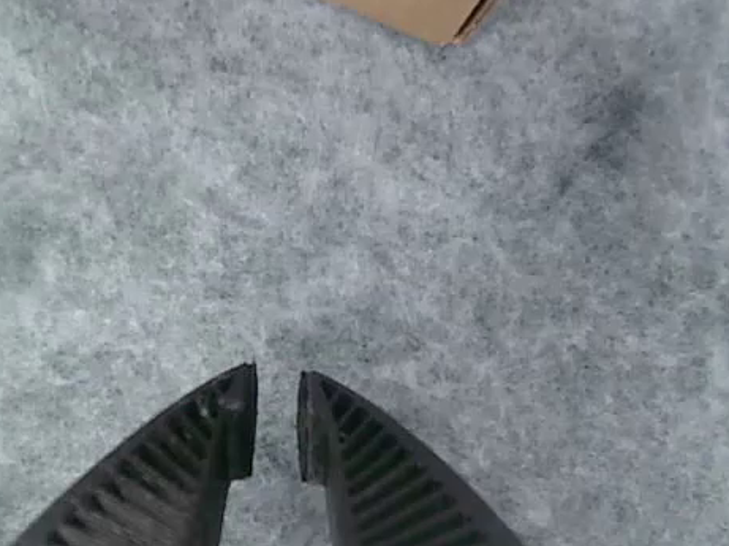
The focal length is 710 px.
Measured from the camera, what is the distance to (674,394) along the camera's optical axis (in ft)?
0.51

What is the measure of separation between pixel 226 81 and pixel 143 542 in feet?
0.30

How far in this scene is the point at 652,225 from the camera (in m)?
0.16

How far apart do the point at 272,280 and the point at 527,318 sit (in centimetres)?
5.4

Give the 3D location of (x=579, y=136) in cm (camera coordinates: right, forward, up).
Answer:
(4.6, 15.6, 2.9)

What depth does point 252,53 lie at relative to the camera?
146 mm

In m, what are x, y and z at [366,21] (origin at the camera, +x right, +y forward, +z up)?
(0.000, 0.151, 0.053)

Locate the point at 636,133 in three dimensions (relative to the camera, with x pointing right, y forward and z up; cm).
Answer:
(5.9, 15.8, 3.0)

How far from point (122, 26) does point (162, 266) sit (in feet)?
0.16

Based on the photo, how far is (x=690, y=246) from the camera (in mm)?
158

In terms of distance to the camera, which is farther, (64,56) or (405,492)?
(64,56)

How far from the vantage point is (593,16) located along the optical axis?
158mm

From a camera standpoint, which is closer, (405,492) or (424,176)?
(405,492)

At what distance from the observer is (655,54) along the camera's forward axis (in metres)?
0.16

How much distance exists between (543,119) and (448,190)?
1.03 inches

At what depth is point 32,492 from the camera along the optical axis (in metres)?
0.13

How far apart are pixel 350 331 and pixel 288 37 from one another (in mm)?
62

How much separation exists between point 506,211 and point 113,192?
0.264 ft

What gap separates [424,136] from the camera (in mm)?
151

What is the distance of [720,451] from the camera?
15.5cm
